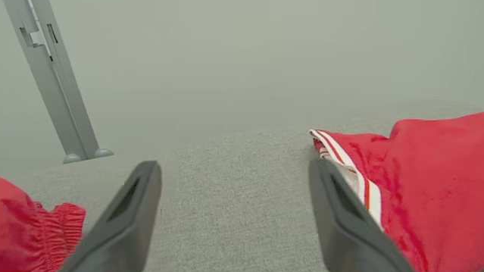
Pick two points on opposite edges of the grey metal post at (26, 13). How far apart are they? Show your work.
Physical size ≈ 8.0 cm
Edge pixels: (10, 20), (51, 5)
Size in pixels = √((51 − 10)² + (20 − 5)²) = 44 px
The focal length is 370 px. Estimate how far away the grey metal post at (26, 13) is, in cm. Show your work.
Depth = focal length × physical size / size in pixels = 370 × 8.0 / 44 = 67.3 cm
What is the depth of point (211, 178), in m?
0.373
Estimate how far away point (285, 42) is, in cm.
72.0
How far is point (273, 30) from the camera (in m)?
0.709
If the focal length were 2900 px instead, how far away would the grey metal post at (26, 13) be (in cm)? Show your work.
Depth = focal length × physical size / size in pixels = 2900 × 8.0 / 44 = 527.3 cm
